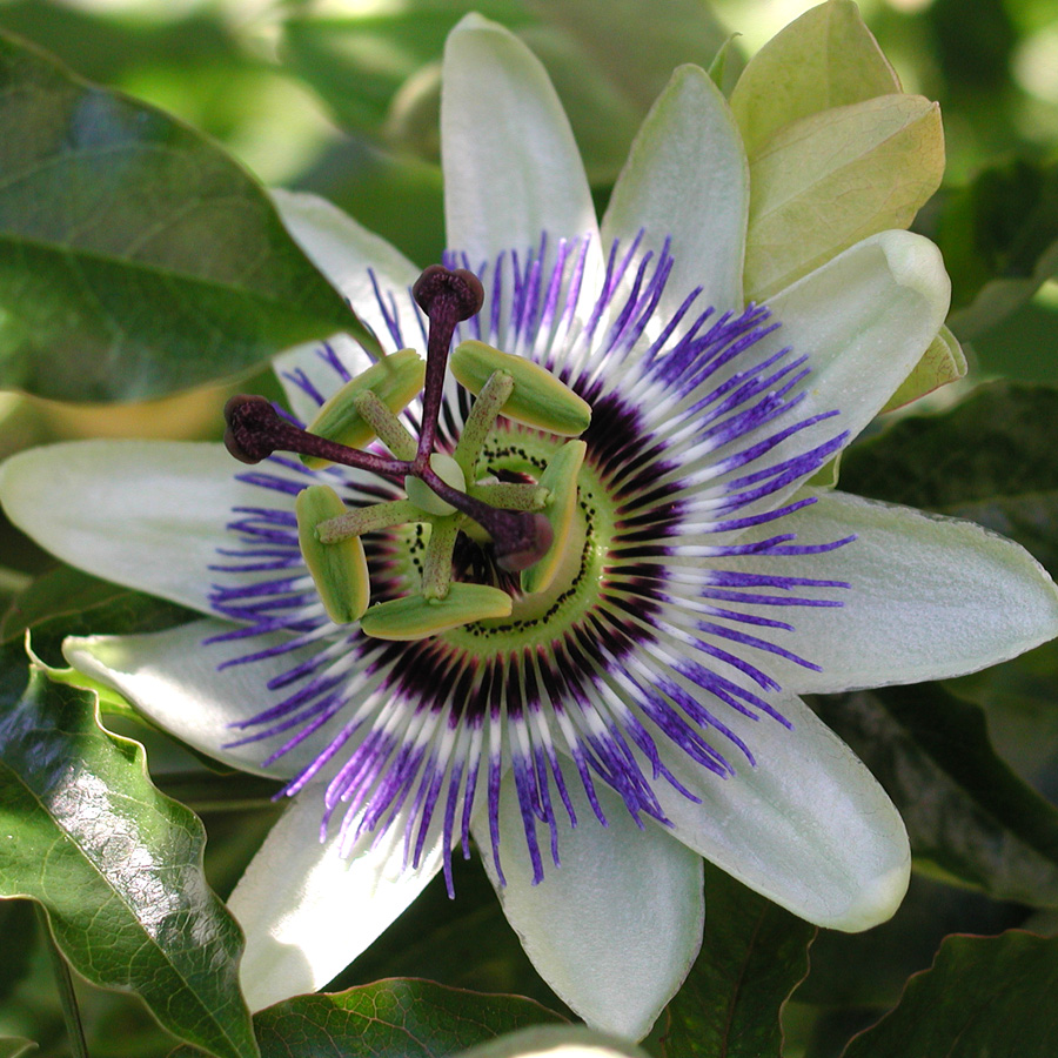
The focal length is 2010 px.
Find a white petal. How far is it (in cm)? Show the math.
Pixel: (856, 335)
Edge pixels: (743, 511), (919, 236)
Span in the image = sqrt((919 - 743)**2 + (511 - 236)**2) = 326 px
True span ~ 2.8 cm
Distance from the camera = focal length * true span / span in the image = 2010 * 2.8 / 326 = 17.3 cm
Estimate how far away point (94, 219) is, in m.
0.183
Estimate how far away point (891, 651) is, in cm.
17.2
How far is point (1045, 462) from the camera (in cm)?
20.2
